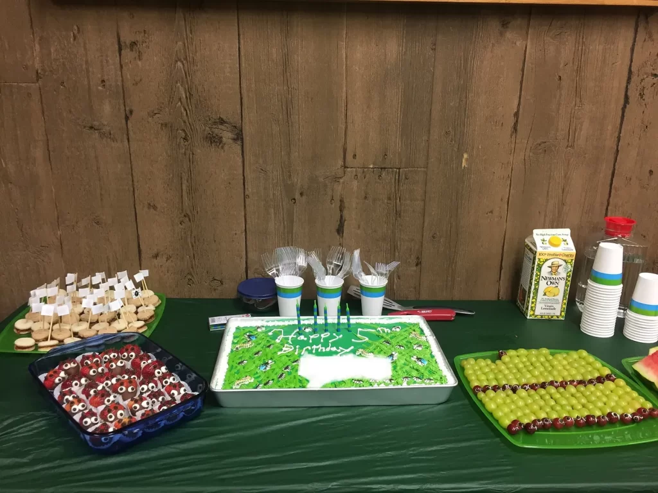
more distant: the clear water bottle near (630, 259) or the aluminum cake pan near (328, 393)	the clear water bottle
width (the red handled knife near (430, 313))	3 cm
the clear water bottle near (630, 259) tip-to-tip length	27 cm
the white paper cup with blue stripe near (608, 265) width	7 cm
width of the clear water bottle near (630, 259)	16 cm
